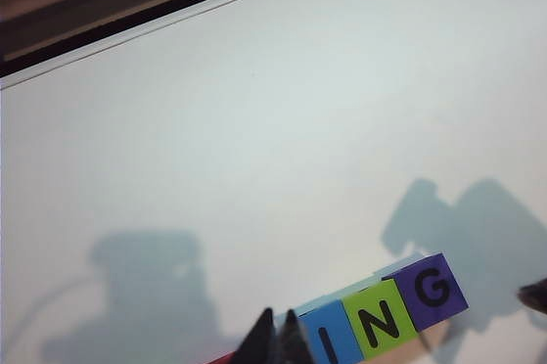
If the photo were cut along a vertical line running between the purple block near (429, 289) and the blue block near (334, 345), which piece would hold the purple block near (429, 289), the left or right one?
right

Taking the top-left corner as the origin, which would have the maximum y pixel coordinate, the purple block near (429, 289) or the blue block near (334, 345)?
the blue block

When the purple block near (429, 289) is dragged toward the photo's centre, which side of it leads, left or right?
left

